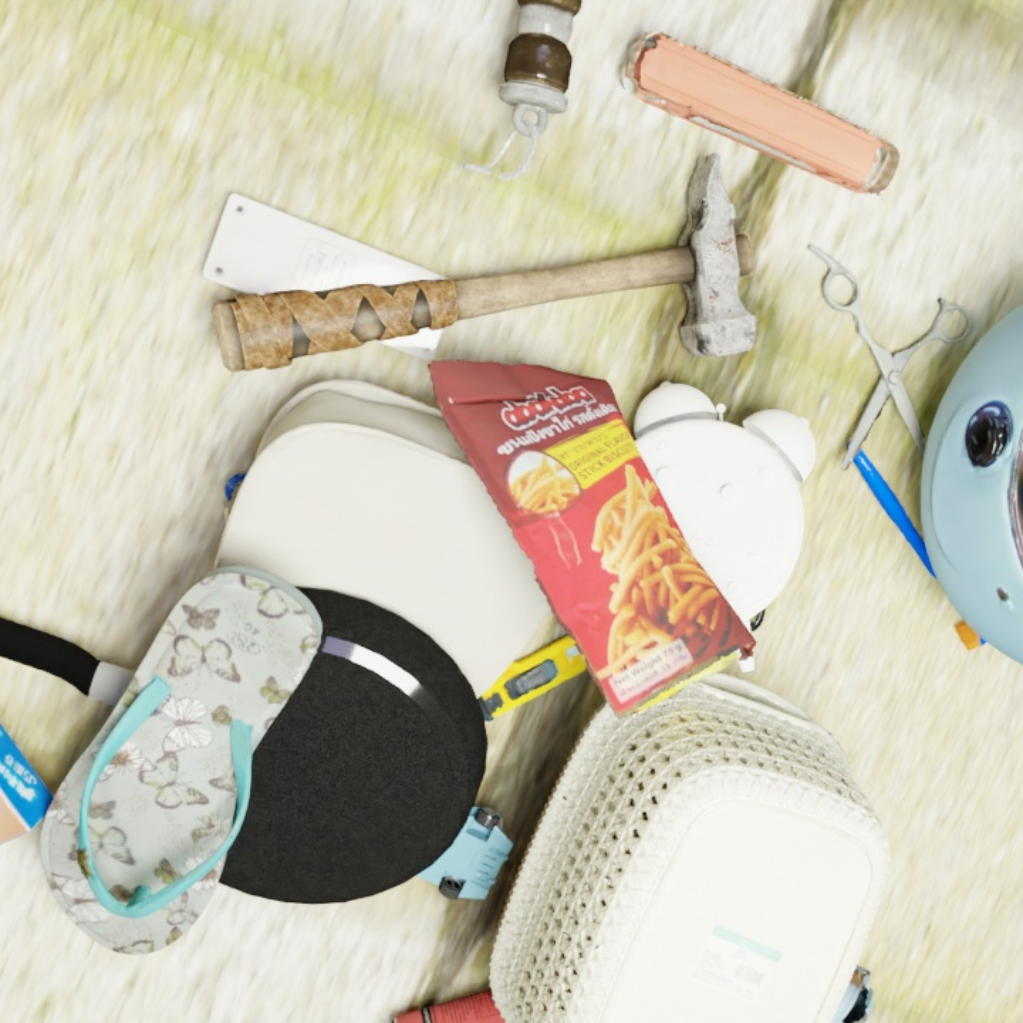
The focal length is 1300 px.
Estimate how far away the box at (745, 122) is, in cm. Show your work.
Edges: (626, 56), (895, 173)
Real size across the line of sight ≈ 18.0 cm
Apparent size = √((895 − 626)² + (173 − 56)²) = 293 px
Distance = focal length × real size ÷ apparent size = 1300 × 18.0 ÷ 293 = 79.9 cm
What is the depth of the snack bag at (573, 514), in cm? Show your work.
Edges: (462, 360), (657, 698)
Real size across the line of sight ≈ 21.3 cm
Apparent size = √((657 − 462)² + (698 − 360)²) = 390 px
Distance = focal length × real size ÷ apparent size = 1300 × 21.3 ÷ 390 = 71.0 cm
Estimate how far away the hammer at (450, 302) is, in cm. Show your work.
Edges: (223, 364), (735, 216)
Real size across the line of sight ≈ 31.1 cm
Apparent size = √((735 − 223)² + (364 − 216)²) = 533 px
Distance = focal length × real size ÷ apparent size = 1300 × 31.1 ÷ 533 = 75.9 cm
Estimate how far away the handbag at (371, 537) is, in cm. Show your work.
Edges: (244, 474), (555, 628)
Real size across the line of sight ≈ 20.3 cm
Apparent size = √((555 − 244)² + (628 − 474)²) = 347 px
Distance = focal length × real size ÷ apparent size = 1300 × 20.3 ÷ 347 = 76.1 cm
